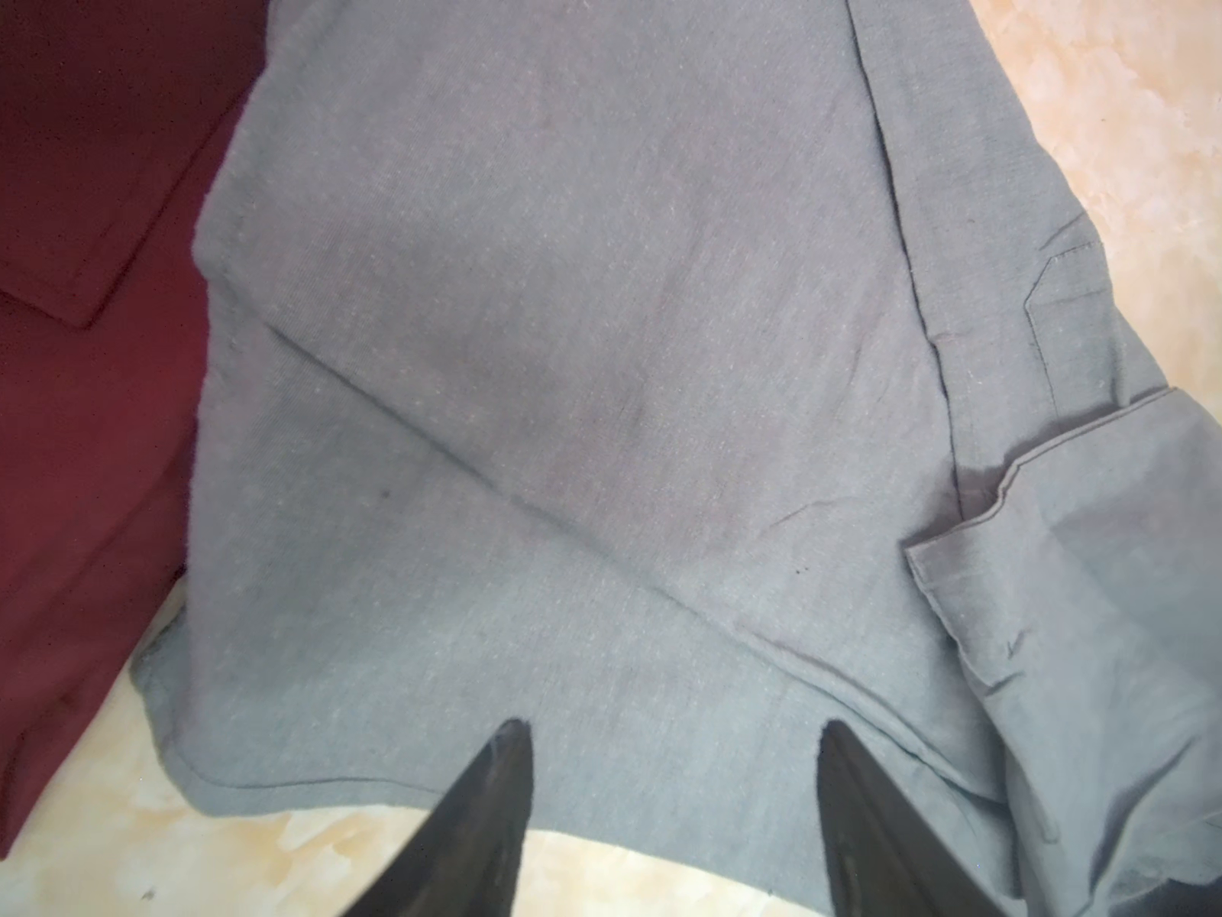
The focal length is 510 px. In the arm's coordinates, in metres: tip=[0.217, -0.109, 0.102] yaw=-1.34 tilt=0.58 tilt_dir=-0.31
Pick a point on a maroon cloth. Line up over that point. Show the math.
Maroon cloth: at (96, 90)
Going straight down, the gripper lands at: (581, 616)
Gap right in the image: about -0.117 m
Gap up in the image: about 0.131 m
Image right, in the arm's axes = (cos(yaw), sin(yaw)) = (cos(-1.34), sin(-1.34)) = (0.229, -0.973)
Image up, in the arm's axes = (-sin(yaw), cos(yaw)) = (0.973, 0.229)
Move = gap right * image right + gap up * image up = -0.117 * (0.229, -0.973) + 0.131 * (0.973, 0.229) = (0.101, 0.144) m
Goal = tip + move = (0.217, -0.109) + (0.101, 0.144) = (0.318, 0.035) m
Distance to move = sqrt(0.101^2 + 0.144^2) = 0.176 m
Lined up to begin with (within 0.02 m)? 0.176 >= 0.02, so no
